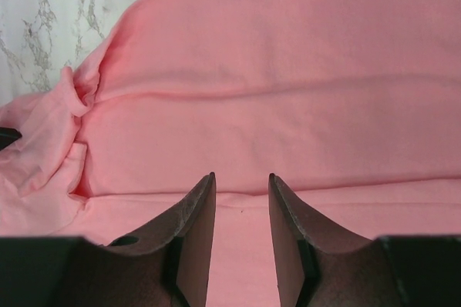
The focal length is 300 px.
Is the separation between the pink cloth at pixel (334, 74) and the tool tip below 0.07 metres?
Answer:
no
